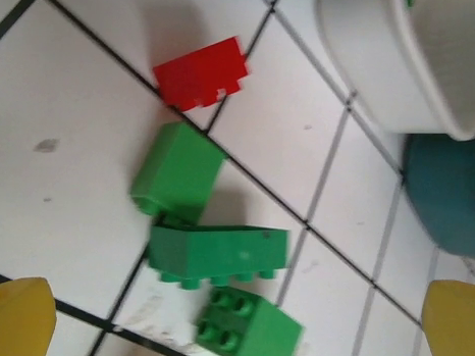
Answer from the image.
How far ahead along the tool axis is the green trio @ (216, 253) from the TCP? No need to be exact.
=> 0.07 meters
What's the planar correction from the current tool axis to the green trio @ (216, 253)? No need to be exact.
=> left by 0.01 meters and down by 0.04 meters
